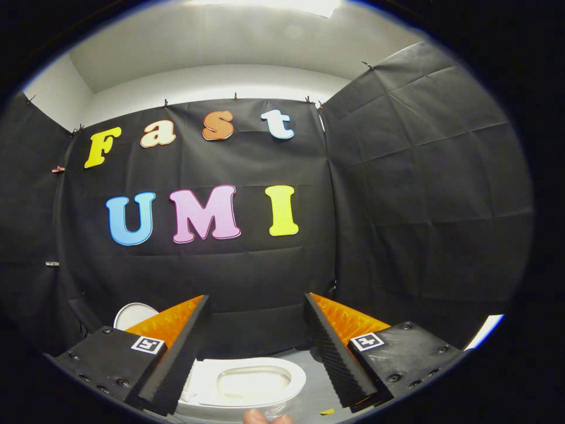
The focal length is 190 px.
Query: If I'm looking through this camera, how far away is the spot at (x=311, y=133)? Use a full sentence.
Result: The spot at (x=311, y=133) lies at roughly 118.0 cm from the camera.
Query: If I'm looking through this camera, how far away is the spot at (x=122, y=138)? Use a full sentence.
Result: The spot at (x=122, y=138) lies at roughly 84.1 cm from the camera.
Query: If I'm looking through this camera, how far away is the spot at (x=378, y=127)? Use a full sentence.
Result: The spot at (x=378, y=127) lies at roughly 84.4 cm from the camera.
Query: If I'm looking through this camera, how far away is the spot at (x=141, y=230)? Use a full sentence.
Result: The spot at (x=141, y=230) lies at roughly 81.4 cm from the camera.
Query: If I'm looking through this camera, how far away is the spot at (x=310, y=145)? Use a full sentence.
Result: The spot at (x=310, y=145) lies at roughly 116.5 cm from the camera.
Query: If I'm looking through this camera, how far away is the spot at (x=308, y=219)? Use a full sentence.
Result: The spot at (x=308, y=219) lies at roughly 108.3 cm from the camera.
